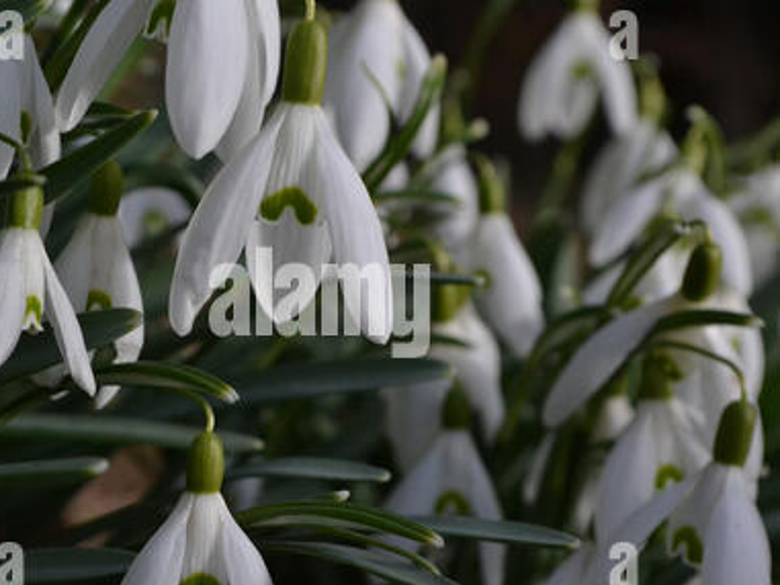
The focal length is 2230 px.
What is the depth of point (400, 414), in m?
0.29
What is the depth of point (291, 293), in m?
0.21
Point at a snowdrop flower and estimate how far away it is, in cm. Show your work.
Location: (289, 209)
Opposite edges: (273, 316), (318, 25)
Size in pixels = √((318 − 273)² + (316 − 25)²) = 294 px
Actual size ≈ 2.8 cm
Distance = focal length × actual size / size in pixels = 2230 × 2.8 / 294 = 21.2 cm
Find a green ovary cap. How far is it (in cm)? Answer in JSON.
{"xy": [306, 64], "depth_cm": 21.4}
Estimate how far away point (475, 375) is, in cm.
29.4
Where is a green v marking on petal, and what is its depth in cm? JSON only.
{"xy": [289, 201], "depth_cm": 21.2}
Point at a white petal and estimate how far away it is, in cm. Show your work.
Location: (355, 236)
Opposite edges: (320, 113), (383, 342)
Size in pixels = √((383 − 320)² + (342 − 113)²) = 238 px
Actual size ≈ 2.2 cm
Distance = focal length × actual size / size in pixels = 2230 × 2.2 / 238 = 20.6 cm
